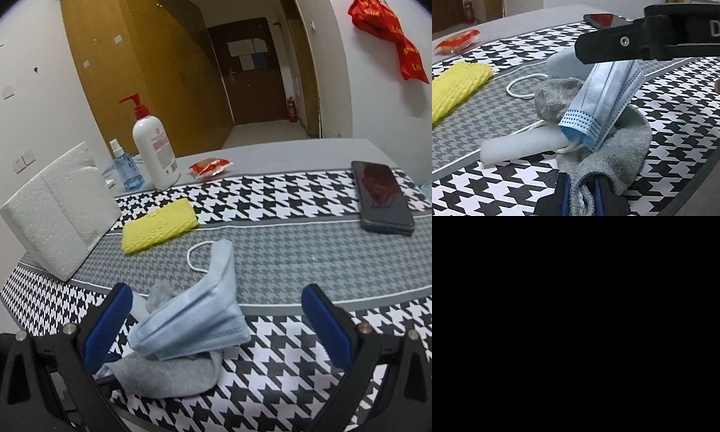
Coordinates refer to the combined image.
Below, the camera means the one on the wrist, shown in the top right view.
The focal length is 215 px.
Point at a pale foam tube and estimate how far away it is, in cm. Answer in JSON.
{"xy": [520, 148], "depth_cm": 16.0}
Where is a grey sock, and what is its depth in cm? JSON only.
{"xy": [614, 156], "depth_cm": 13.8}
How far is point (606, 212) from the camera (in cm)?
8.2
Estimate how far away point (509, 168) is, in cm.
15.5
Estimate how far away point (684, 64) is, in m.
0.303
